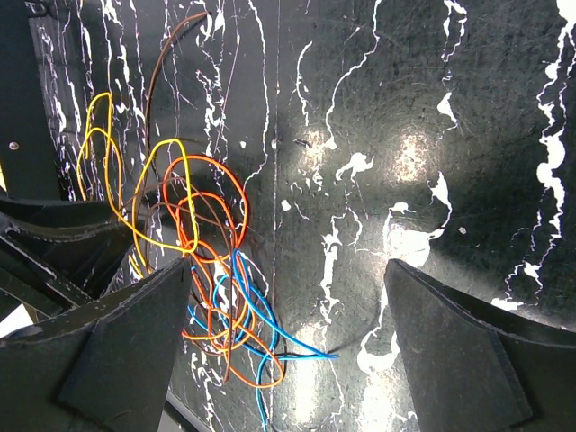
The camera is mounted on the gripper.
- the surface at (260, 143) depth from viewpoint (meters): 0.212
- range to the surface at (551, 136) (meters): 0.120
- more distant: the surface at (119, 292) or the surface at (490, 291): surface at (490, 291)
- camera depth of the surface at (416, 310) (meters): 0.114
